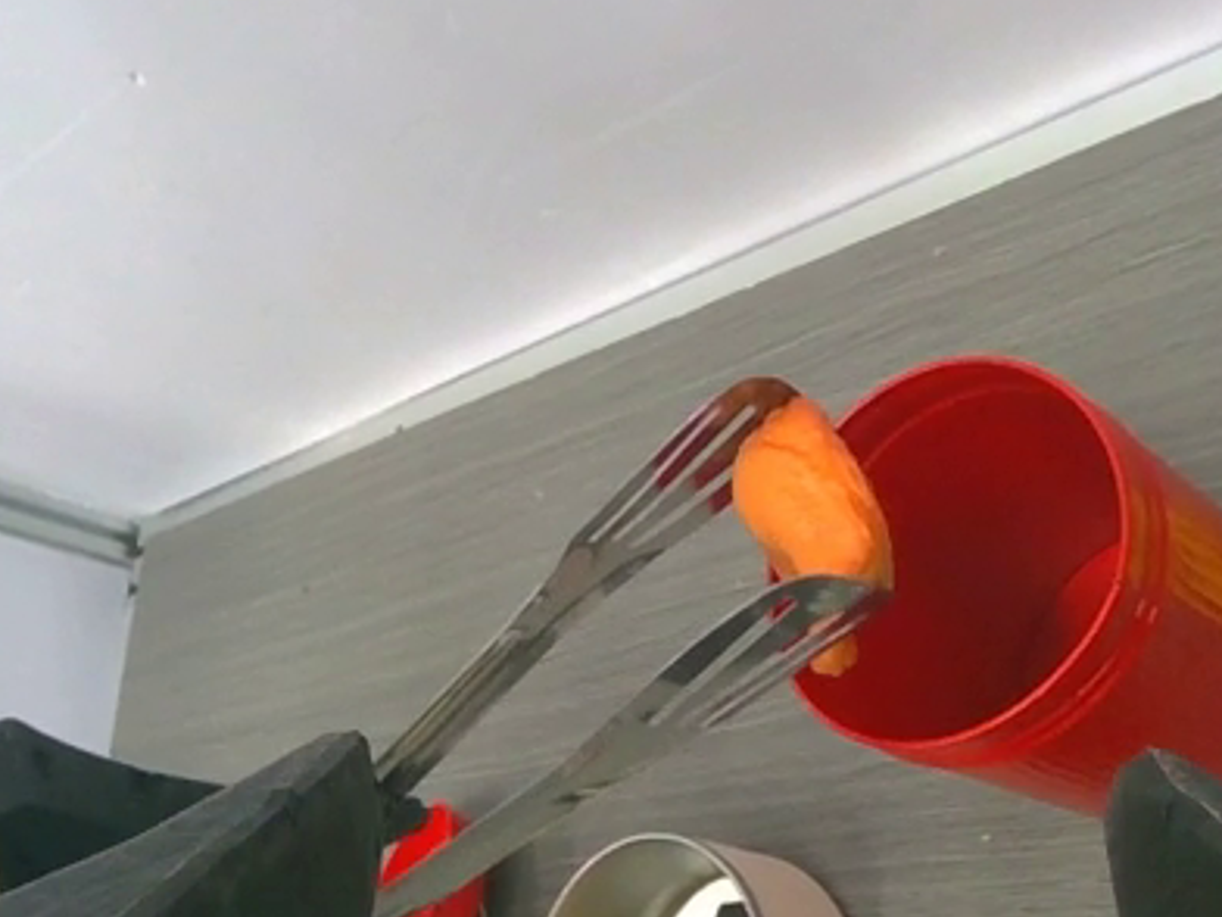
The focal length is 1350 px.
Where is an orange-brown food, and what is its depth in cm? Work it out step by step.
Pixel: (805, 497)
Edge pixels: (762, 544), (863, 477)
Size in pixels = sqrt((863 - 762)^2 + (544 - 477)^2) = 121 px
True size ≈ 2.4 cm
Depth = focal length * true size / size in pixels = 1350 * 2.4 / 121 = 26.8 cm
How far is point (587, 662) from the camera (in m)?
0.638
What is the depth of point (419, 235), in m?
0.654
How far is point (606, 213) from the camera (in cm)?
63.2
